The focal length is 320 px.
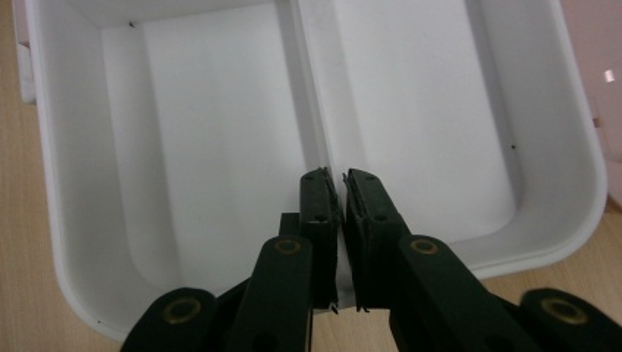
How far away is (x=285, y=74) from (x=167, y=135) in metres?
0.08

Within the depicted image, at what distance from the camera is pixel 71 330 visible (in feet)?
0.66

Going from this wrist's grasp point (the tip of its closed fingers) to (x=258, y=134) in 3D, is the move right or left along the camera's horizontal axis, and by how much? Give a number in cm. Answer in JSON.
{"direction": "left", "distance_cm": 4.1}

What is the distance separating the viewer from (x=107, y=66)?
0.650 ft

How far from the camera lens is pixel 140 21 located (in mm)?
199

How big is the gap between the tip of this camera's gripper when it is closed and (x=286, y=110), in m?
0.10

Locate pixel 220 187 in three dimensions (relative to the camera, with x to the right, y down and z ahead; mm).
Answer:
(-55, 7, 194)

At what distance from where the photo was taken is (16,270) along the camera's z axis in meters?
0.20

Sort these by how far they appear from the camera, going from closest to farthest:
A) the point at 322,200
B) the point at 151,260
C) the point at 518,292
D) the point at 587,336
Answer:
the point at 587,336
the point at 322,200
the point at 151,260
the point at 518,292

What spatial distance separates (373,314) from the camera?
0.21 meters

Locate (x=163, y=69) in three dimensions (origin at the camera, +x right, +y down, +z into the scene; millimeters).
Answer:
(-92, -67, 199)

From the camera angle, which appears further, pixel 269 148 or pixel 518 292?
pixel 518 292

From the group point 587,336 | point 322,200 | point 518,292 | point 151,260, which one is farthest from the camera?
point 518,292

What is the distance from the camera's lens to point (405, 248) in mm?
73

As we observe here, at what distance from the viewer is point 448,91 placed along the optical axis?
7.95 inches

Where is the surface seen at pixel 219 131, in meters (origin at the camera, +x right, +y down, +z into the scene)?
(-0.056, -0.027, 0.197)

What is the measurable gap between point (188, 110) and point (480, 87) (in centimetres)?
18.5

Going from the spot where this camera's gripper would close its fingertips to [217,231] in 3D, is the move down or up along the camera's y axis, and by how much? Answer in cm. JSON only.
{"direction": "down", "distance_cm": 2.7}

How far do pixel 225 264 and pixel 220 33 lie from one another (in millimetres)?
145

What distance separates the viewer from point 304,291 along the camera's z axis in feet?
0.20

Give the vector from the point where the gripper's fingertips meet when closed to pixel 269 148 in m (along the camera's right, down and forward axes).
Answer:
(-0.034, -0.023, 0.085)

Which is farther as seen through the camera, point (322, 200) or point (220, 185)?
point (220, 185)

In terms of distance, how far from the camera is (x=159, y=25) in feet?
0.66

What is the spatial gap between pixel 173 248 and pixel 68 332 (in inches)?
3.66

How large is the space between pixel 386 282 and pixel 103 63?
21.2 cm

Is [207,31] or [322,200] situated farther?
[207,31]

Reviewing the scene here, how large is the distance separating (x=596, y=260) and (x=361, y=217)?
24.4cm
